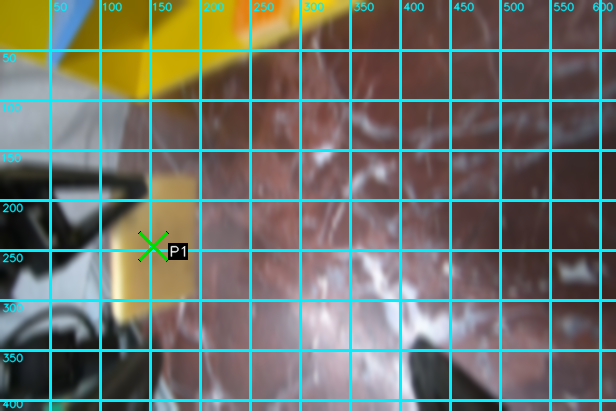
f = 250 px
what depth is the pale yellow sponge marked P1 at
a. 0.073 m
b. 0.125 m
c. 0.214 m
c
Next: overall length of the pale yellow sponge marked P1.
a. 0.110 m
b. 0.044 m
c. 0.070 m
a
